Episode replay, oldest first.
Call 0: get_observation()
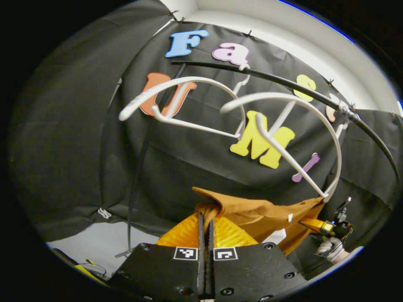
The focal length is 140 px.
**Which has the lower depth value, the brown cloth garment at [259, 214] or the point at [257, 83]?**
the brown cloth garment at [259, 214]

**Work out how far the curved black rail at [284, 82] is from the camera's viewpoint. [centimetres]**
16.9 centimeters

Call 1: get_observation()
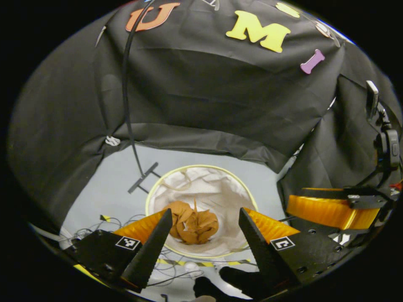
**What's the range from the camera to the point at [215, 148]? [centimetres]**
100.3 centimeters

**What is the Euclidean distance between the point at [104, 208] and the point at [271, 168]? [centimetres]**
138.5 centimeters

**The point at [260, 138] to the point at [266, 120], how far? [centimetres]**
16.6 centimeters

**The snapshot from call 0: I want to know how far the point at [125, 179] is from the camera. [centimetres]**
78.6 centimeters

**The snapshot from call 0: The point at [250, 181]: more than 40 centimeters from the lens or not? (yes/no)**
yes

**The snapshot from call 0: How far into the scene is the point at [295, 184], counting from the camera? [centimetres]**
67.8 centimeters

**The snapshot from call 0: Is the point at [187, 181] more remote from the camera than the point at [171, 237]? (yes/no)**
yes

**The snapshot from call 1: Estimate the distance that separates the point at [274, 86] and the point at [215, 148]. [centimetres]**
64.6 centimeters

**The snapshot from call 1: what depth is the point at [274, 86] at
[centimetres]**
57.8 centimeters

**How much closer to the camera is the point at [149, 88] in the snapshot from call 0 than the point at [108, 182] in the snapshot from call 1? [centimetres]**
12.6 centimeters

